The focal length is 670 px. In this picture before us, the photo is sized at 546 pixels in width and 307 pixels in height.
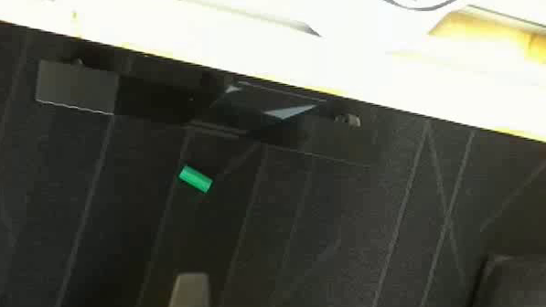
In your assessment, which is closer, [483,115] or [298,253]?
[483,115]

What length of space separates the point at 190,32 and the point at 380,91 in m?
0.161

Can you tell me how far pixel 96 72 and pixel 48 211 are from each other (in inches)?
11.70

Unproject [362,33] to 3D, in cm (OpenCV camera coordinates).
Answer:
(6.3, -8.4, 48.2)

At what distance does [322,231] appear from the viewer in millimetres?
1404

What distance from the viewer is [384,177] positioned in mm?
1440

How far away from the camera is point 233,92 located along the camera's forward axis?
2.501 ft

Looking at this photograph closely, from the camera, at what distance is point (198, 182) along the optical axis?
1322mm

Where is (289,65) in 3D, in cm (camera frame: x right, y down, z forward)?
(1.3, -7.0, 54.2)

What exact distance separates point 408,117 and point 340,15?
1.014 m

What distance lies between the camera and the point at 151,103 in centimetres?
118.8

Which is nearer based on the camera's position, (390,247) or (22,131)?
(22,131)

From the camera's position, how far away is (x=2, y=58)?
124.5 cm

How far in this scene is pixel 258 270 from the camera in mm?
1365

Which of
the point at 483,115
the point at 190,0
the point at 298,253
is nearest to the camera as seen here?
the point at 190,0

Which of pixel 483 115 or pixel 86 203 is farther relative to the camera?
pixel 86 203

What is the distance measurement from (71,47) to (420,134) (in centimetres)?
73.6

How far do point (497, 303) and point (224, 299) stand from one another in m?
0.573

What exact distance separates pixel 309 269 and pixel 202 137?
0.357m

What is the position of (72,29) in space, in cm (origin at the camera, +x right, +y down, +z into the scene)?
(-14.9, -9.2, 50.8)

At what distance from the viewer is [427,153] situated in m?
1.468

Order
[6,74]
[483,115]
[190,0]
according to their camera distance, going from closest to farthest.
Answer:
[190,0]
[483,115]
[6,74]

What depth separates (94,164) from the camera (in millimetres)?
1278
